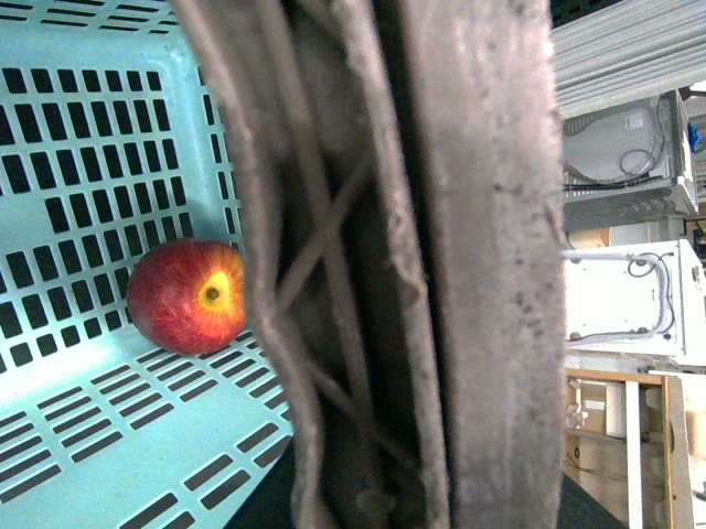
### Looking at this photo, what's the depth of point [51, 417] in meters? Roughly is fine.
0.24 metres

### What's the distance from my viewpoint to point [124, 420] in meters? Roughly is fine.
0.24 metres

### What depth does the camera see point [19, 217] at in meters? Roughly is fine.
0.24 metres

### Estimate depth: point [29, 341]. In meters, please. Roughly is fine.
0.26 metres

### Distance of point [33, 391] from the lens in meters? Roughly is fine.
0.26 metres

